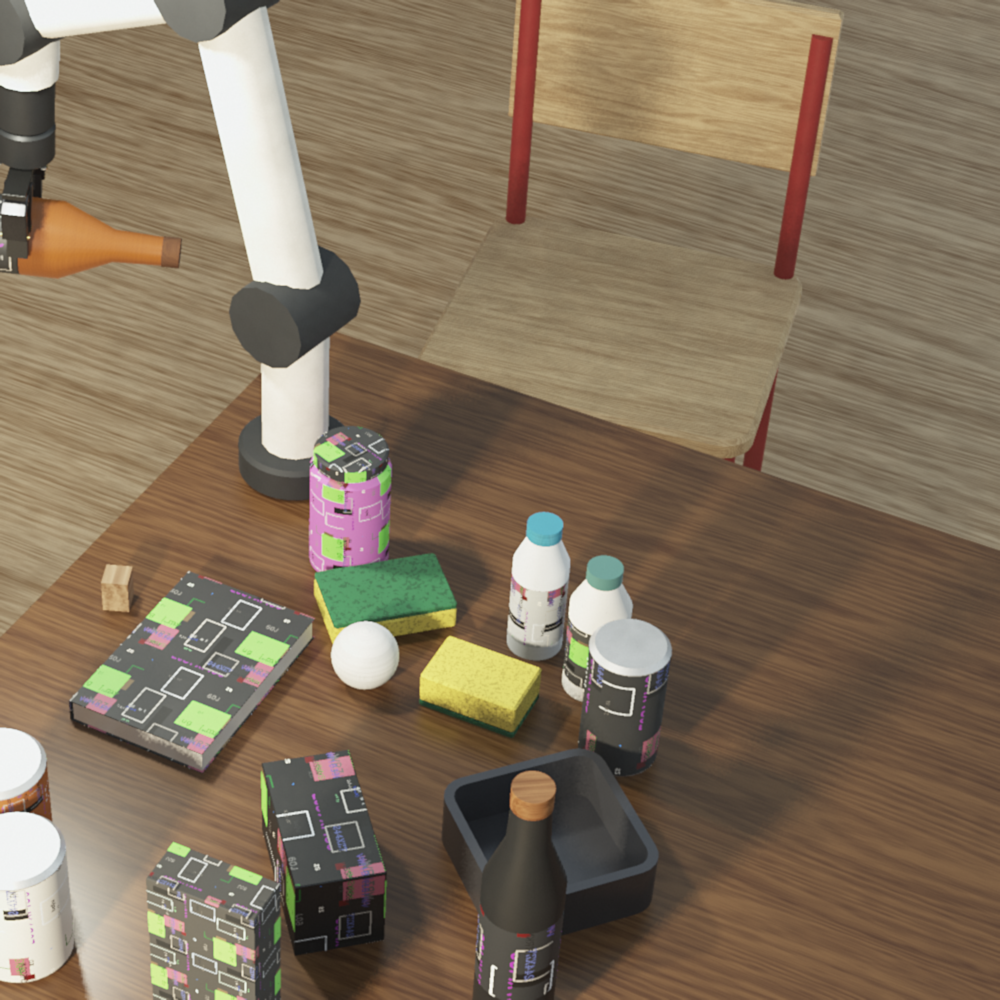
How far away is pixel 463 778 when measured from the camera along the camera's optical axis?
1782 millimetres

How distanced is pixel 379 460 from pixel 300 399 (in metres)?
0.143

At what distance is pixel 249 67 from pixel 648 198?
7.432 feet

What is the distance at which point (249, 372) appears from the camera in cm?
361.4

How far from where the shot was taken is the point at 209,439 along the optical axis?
217.3 centimetres

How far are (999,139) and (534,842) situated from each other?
308.5cm

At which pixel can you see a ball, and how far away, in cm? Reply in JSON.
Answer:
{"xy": [365, 655], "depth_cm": 188.4}

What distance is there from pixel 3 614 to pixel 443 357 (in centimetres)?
74.9

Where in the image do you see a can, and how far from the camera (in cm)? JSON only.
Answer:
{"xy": [625, 694], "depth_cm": 179.5}

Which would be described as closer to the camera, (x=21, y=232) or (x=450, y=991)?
(x=450, y=991)

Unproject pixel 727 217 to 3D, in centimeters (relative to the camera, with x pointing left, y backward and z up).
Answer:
(-40.7, -405.8, 50.6)

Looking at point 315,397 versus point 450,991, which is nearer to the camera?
point 450,991

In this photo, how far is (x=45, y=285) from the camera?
3.768 m

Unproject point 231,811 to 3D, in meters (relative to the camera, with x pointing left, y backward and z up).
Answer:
(0.214, -1.805, -0.248)

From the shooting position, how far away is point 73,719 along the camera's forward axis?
187.2 centimetres

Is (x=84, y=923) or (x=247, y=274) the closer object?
(x=84, y=923)

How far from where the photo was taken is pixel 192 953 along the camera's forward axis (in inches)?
60.13

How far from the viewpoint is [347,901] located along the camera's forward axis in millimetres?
1672

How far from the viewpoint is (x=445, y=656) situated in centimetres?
190.7
